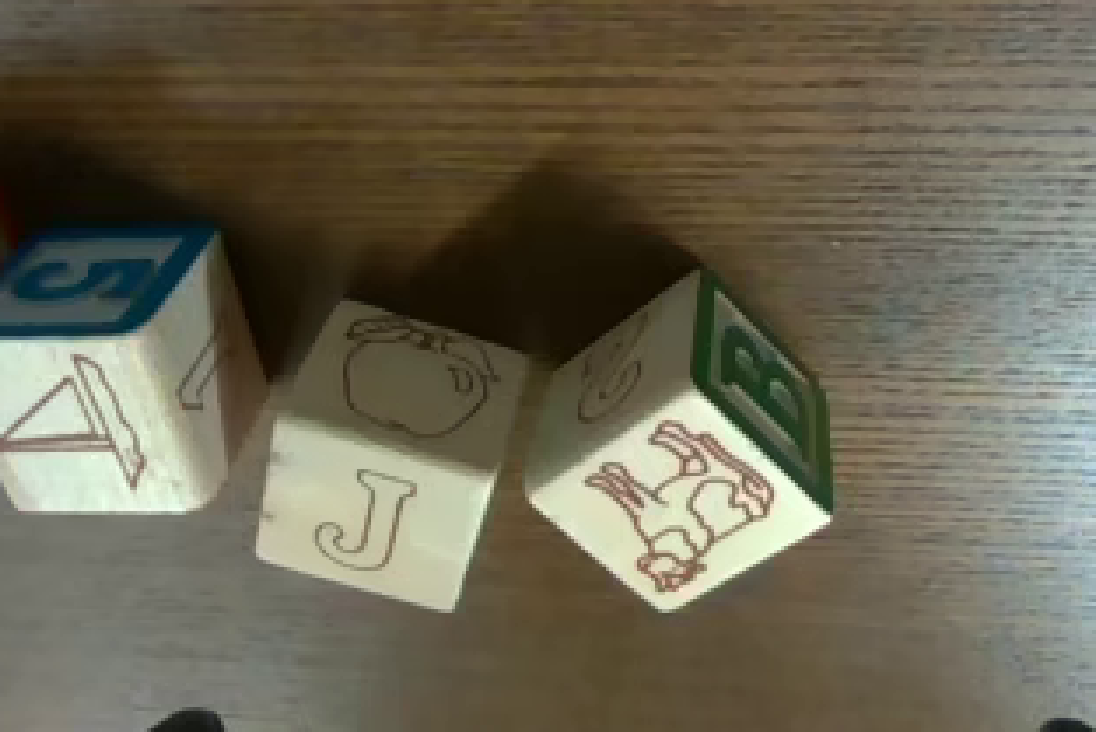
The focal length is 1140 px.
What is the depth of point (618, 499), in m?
0.15
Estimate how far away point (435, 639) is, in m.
0.22
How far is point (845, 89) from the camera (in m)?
0.15
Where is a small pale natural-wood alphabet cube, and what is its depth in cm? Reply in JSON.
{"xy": [677, 464], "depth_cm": 14.6}
